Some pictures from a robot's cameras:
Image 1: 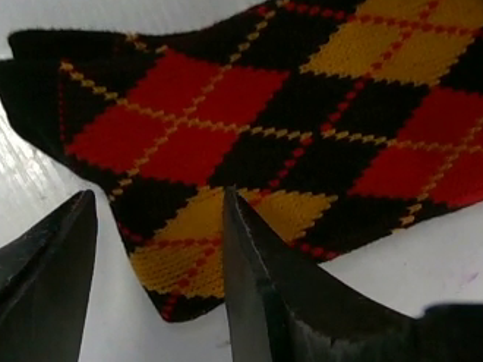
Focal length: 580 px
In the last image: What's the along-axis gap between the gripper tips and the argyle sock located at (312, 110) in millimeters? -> 27 mm
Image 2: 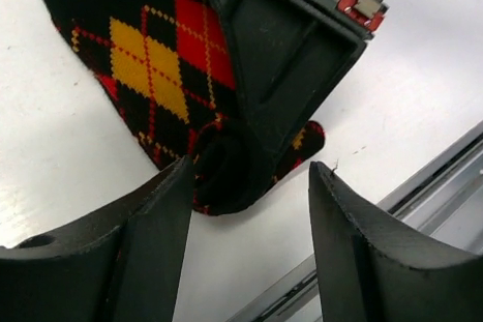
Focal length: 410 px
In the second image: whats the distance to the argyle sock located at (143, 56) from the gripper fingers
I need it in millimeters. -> 90 mm
